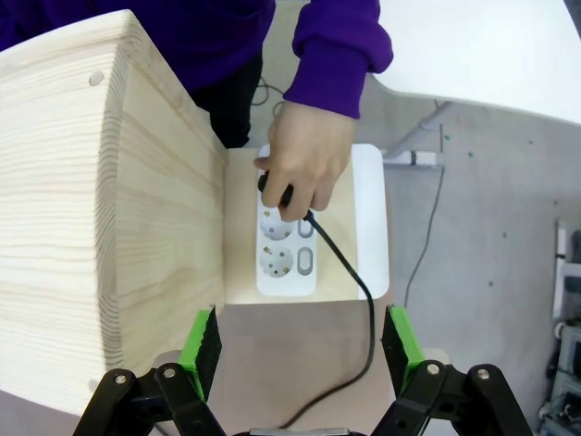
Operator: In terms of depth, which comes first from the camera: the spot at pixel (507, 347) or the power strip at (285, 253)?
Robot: The power strip at (285, 253), I think.
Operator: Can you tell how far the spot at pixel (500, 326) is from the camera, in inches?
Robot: It's roughly 52.9 in from the lens.
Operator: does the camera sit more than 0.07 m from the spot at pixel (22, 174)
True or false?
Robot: true
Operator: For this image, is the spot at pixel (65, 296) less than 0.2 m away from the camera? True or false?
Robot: true
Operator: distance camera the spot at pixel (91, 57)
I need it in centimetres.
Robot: Its depth is about 12.7 cm.
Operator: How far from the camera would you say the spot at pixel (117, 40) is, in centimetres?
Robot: I'd estimate 12.8 cm.
